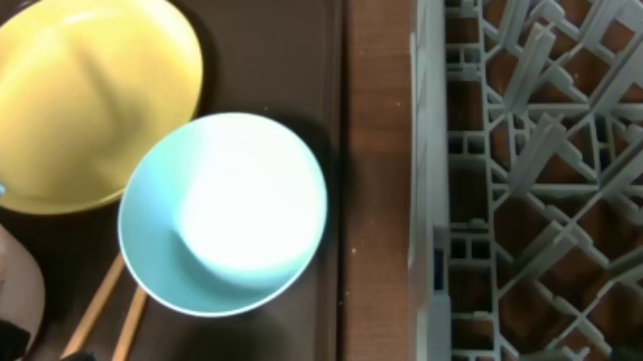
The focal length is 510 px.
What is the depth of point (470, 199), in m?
0.308
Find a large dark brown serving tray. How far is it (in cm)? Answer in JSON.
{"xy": [262, 7], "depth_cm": 38.4}
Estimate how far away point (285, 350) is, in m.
0.298
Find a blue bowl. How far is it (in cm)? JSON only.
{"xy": [224, 198], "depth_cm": 32.5}
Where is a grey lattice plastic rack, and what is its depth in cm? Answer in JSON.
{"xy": [629, 218], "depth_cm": 29.7}
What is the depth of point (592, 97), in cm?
31.3
